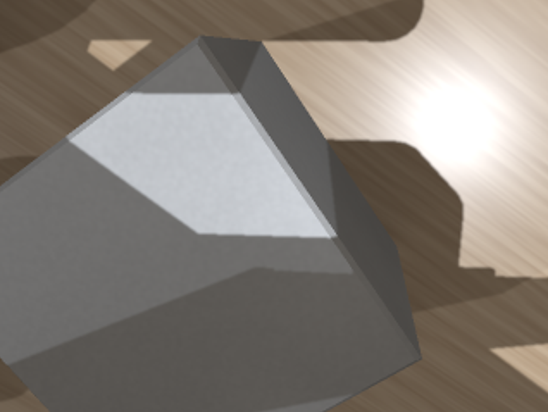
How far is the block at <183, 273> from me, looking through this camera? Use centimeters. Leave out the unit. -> 6.5
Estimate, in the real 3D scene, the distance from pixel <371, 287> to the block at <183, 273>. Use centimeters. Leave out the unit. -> 2.1
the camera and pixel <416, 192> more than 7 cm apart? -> Yes
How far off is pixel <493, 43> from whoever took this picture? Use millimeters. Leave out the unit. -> 94
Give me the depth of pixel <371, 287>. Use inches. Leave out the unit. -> 2.5
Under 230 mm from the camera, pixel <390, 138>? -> Yes
